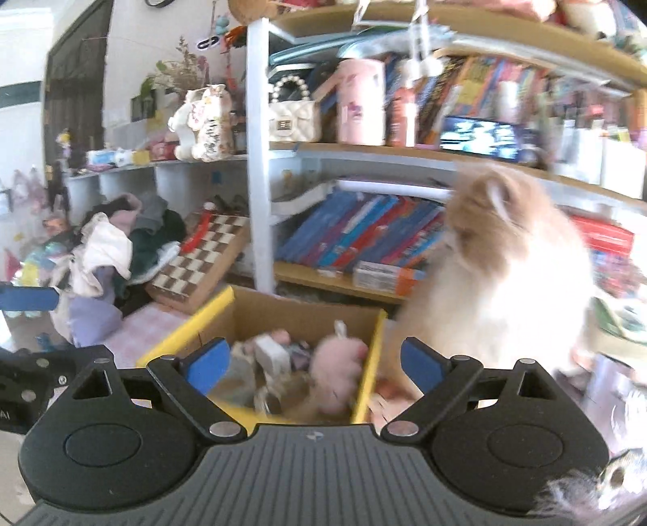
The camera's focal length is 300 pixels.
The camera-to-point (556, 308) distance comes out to 8.1 in.
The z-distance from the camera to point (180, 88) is 28.2 in.
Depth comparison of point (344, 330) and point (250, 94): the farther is point (250, 94).
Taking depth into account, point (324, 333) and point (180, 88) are 31.7 in apart.
